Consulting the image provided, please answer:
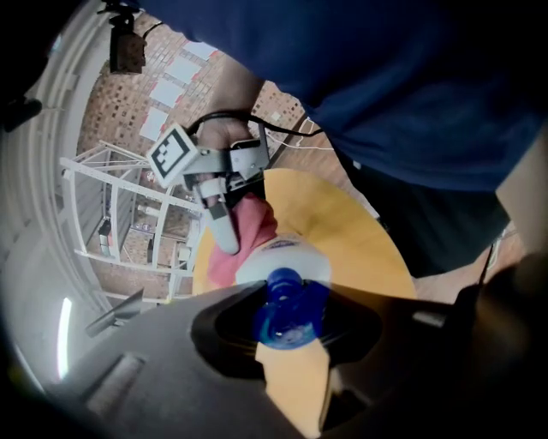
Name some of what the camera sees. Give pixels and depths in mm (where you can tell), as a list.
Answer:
- white bottle [282, 261]
- cloth [249, 237]: 160 mm

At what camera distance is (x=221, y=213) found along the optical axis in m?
0.145

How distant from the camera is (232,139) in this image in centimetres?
14.6

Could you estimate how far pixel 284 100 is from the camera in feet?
3.978

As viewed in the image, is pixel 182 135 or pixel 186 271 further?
pixel 186 271

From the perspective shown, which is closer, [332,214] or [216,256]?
[216,256]

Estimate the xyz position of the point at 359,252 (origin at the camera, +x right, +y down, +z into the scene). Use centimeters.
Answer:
(13.0, 5.8, 18.8)

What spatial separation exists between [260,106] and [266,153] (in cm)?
151.6

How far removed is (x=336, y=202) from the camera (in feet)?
0.767

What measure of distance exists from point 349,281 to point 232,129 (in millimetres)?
286

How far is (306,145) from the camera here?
1.343 metres

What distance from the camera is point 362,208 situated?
0.198 meters

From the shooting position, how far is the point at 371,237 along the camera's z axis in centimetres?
18.0

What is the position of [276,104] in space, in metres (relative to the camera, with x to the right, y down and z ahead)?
(-0.036, -1.295, 1.199)

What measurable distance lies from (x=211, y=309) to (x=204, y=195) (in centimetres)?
12.5

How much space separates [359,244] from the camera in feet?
0.627

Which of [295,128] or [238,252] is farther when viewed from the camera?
[295,128]

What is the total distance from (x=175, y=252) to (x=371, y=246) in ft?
6.438
